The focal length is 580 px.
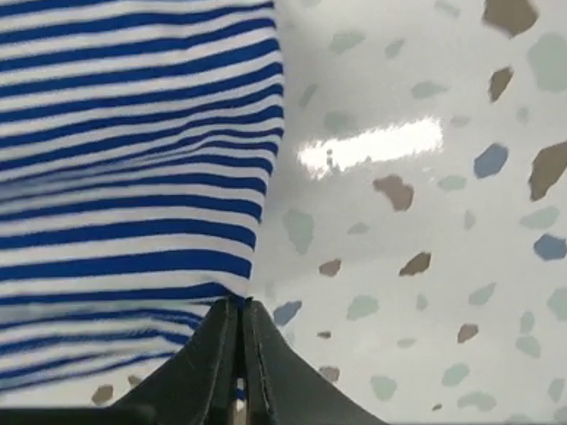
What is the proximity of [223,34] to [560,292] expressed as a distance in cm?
18.9

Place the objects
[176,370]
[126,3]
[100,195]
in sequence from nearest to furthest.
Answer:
[176,370], [126,3], [100,195]

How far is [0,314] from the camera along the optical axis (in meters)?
0.249

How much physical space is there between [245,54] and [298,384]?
0.161m

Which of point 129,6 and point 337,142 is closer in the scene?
point 129,6

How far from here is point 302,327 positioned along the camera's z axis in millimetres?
266

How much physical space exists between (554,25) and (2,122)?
21.8 cm

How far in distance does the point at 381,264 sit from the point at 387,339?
39 mm

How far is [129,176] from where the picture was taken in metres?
0.235

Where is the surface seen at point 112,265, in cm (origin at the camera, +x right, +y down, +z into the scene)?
(-7.4, 2.3, 24.4)

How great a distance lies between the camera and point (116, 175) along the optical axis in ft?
0.770

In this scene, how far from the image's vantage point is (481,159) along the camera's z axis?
0.809 feet

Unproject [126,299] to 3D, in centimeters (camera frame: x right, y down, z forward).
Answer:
(-6.9, 3.9, 25.0)

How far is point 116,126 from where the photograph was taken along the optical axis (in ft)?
0.738

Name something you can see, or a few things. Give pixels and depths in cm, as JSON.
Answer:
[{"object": "striped hem", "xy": [13, 104], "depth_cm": 22.2}]

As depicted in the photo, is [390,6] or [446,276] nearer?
[390,6]

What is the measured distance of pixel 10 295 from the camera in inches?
9.63

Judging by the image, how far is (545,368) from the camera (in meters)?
0.283
